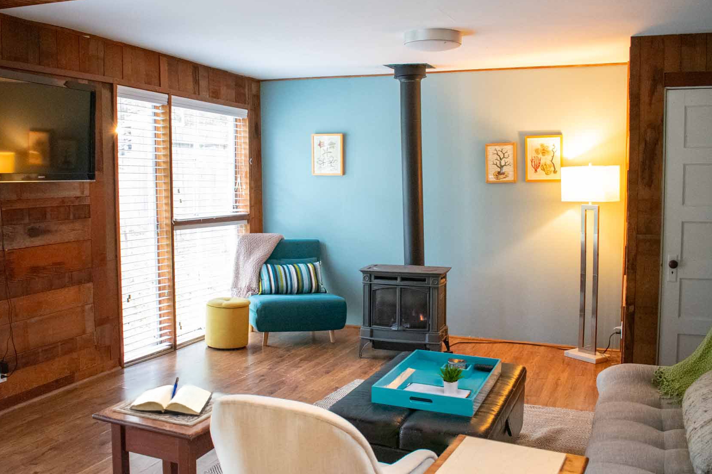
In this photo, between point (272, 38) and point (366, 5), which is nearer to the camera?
point (366, 5)

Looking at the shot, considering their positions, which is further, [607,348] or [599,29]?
[607,348]

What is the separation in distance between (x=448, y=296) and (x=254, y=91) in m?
2.62

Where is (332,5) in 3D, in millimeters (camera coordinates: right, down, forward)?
(-125, -1248, 3688)

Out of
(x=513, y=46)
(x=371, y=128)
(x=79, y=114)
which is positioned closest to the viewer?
(x=79, y=114)

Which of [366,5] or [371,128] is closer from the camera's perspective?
[366,5]

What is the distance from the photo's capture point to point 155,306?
5.23 m

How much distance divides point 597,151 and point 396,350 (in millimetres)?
2260

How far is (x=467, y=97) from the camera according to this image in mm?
5903

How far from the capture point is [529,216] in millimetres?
5781

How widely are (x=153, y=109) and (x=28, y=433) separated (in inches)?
99.4

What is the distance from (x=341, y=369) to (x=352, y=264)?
1611mm

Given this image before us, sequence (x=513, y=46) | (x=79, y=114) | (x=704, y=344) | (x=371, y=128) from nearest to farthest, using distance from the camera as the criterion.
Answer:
(x=704, y=344) < (x=79, y=114) < (x=513, y=46) < (x=371, y=128)

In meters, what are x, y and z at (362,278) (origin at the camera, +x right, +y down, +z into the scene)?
(0.05, 0.37, 6.07)

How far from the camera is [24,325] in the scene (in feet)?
13.2

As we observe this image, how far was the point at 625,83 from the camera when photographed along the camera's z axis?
5.50 metres

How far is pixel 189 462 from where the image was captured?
2.25m

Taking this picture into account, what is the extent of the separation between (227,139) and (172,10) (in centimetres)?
242

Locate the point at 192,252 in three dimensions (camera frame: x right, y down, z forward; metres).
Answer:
(-1.36, 0.13, 5.67)

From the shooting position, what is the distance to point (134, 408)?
2.40 m

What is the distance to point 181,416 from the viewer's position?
2347 mm

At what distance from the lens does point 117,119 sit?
469cm

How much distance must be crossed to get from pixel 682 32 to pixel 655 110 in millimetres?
513
